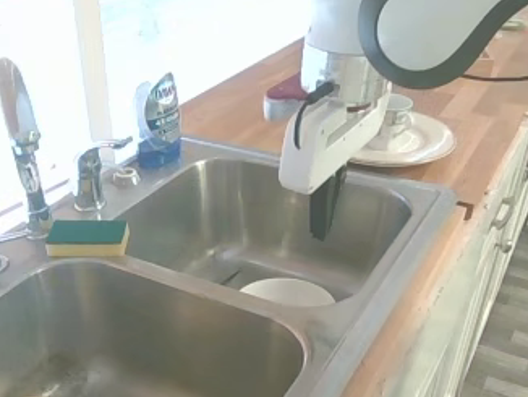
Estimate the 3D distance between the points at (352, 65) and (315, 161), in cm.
9.5
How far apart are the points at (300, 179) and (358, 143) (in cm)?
12.7
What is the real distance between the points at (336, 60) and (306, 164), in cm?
10.1
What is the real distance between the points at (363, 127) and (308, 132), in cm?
13.2
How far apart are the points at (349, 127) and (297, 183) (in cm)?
9.9
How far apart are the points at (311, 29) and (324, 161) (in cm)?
12.6
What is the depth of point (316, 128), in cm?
59.5
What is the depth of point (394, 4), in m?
0.477
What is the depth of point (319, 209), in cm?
72.0
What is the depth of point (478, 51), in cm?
47.7
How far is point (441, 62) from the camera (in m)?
0.483
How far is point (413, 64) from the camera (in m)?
0.490
